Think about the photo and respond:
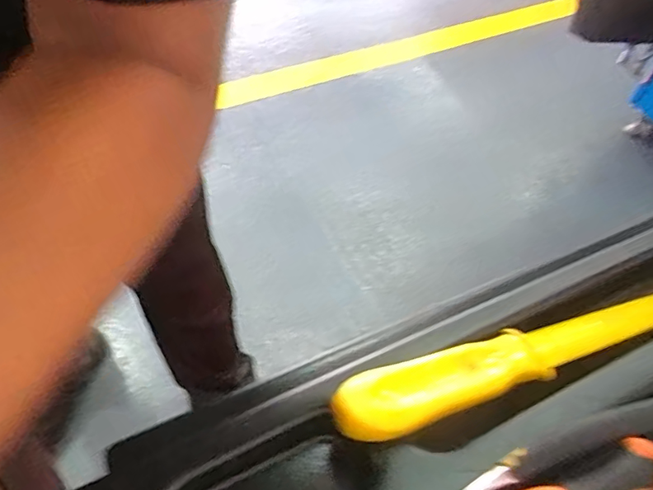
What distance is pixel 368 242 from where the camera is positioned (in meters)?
1.22

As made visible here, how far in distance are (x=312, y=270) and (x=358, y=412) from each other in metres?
0.94

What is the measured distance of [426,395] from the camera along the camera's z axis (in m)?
0.25

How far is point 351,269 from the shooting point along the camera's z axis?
1.19m

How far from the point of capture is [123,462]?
0.870 ft

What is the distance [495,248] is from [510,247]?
41 millimetres

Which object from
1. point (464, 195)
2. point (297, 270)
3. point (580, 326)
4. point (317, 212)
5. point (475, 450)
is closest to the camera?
point (475, 450)

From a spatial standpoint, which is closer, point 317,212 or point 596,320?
point 596,320

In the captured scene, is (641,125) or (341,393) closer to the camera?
(341,393)

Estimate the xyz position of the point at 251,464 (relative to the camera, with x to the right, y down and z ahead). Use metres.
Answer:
(-0.037, 0.107, 0.255)

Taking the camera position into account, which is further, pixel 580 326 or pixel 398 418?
pixel 580 326

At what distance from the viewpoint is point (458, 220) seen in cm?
146.0

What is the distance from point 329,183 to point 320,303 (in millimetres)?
364

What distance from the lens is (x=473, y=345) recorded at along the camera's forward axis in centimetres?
27.4

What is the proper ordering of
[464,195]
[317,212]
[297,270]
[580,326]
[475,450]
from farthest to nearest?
[464,195] > [317,212] > [297,270] > [580,326] > [475,450]

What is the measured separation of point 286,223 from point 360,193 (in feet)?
0.76

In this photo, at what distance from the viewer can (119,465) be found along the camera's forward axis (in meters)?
0.27

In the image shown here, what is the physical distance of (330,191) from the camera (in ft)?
4.39

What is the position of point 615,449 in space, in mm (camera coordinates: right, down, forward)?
(115, 82, 208)

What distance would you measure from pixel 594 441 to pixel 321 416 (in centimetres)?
12.1

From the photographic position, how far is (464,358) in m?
0.27

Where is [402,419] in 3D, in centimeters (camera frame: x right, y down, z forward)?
(3.5, 7.9, 23.7)

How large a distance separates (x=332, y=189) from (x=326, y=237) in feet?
0.53
